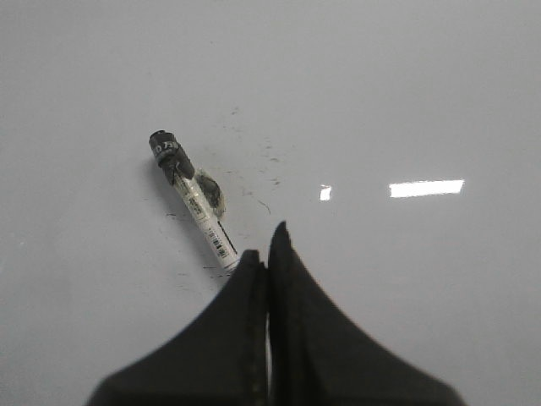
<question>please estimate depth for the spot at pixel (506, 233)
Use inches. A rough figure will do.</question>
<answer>12 inches, roughly.</answer>
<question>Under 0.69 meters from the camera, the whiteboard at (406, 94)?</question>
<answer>Yep</answer>
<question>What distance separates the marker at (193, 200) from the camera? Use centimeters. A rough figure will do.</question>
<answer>31 centimeters.</answer>
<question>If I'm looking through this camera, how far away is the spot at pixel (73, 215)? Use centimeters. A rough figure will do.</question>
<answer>About 33 centimeters.</answer>
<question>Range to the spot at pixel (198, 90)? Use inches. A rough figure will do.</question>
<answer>Roughly 13 inches.</answer>
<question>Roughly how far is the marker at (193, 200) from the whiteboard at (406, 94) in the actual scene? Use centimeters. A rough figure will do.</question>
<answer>It's about 19 centimeters.</answer>
